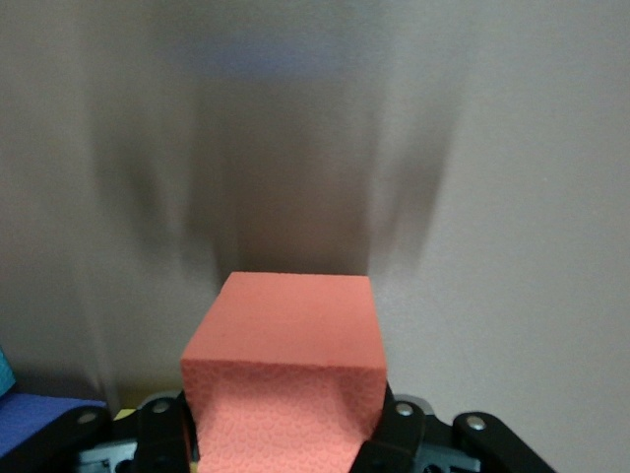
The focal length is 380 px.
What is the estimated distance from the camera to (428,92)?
14.6 cm

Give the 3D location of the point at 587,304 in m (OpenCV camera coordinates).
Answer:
(0.127, 0.030, 0.179)

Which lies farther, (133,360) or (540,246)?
(133,360)

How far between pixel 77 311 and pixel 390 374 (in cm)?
16.1

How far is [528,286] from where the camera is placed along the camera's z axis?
0.176 meters

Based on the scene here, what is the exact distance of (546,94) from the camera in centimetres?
14.6

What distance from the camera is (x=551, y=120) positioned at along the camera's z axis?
0.490ft

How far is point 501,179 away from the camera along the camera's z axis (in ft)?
0.519

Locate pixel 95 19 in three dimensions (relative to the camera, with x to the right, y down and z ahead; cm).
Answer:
(-8.2, -8.2, 14.0)

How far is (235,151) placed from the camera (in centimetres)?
15.7

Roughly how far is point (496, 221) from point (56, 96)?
7.42 inches

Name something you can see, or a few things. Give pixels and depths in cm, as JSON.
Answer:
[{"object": "orange-red block", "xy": [290, 389], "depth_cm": 10.9}]

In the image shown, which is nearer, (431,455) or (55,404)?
(431,455)

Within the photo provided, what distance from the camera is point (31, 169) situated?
0.530 feet

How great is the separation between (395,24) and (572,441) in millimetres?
234

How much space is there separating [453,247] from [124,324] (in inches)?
6.42

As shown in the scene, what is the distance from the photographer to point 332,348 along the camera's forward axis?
0.114 meters

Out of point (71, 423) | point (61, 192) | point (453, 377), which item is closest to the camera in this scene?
point (71, 423)
